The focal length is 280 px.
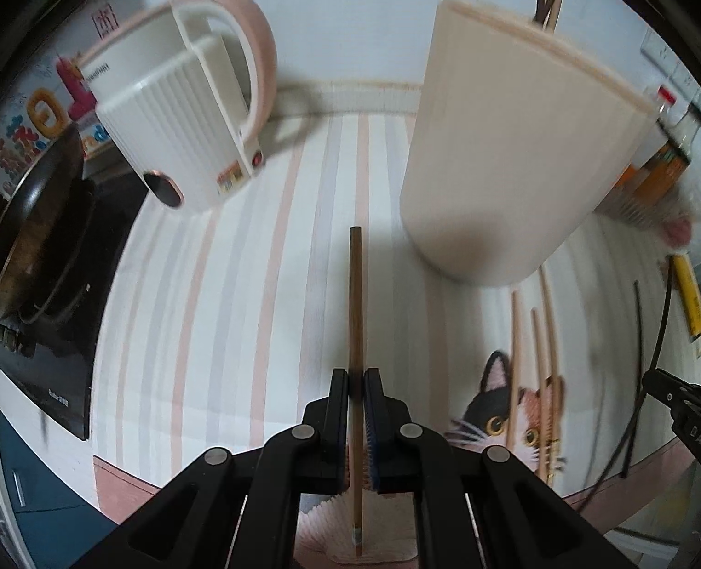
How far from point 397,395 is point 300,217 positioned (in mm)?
192

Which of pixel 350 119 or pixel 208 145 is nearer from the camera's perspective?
pixel 208 145

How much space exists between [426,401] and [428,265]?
0.394ft

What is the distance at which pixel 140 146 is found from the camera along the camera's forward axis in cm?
18.7

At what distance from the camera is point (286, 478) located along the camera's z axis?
55 mm

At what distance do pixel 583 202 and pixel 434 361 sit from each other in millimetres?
167

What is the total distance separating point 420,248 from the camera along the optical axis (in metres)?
0.243

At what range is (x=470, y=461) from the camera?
6.3 cm

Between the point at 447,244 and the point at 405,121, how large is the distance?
0.767 ft

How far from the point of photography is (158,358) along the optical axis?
0.738 feet

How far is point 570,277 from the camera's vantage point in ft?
0.799

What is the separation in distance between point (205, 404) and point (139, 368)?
9.2 centimetres

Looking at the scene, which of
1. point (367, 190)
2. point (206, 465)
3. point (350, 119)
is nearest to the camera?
point (206, 465)

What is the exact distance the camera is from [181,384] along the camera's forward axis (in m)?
0.216

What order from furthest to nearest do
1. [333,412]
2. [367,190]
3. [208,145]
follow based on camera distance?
1. [367,190]
2. [208,145]
3. [333,412]

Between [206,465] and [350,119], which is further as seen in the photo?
[350,119]

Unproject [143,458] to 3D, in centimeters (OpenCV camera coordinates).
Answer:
(-21.1, 17.0, 18.4)

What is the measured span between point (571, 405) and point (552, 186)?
0.216 m

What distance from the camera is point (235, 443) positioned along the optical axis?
0.197 meters

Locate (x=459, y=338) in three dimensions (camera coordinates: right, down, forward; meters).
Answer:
(0.093, 0.046, 0.226)

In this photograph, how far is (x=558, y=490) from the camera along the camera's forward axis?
160 millimetres

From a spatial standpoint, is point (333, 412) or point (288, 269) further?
point (288, 269)

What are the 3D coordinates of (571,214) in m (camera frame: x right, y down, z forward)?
(0.137, -0.047, 0.132)
